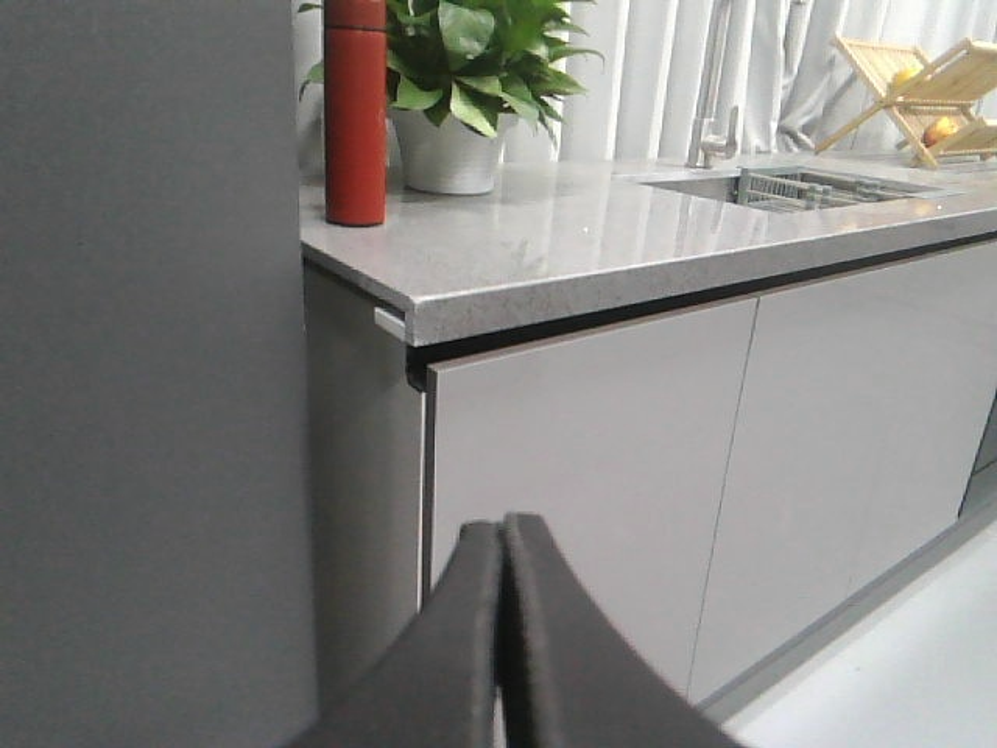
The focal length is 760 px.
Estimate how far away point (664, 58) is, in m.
1.573
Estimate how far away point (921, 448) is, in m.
1.489
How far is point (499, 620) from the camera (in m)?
0.088
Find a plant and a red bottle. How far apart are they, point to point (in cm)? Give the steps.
Plant: at (472, 61), depth ≈ 95.0 cm
Red bottle: at (354, 39), depth ≈ 77.0 cm
Offset across the image ≈ 12.1 cm
Depth offset = 95.0 - 77.0 = 18.0 cm
Total distance = sqrt(offset across the image^2 + depth offset^2) = sqrt(12.1^2 + 18.0^2) = 21.7 cm
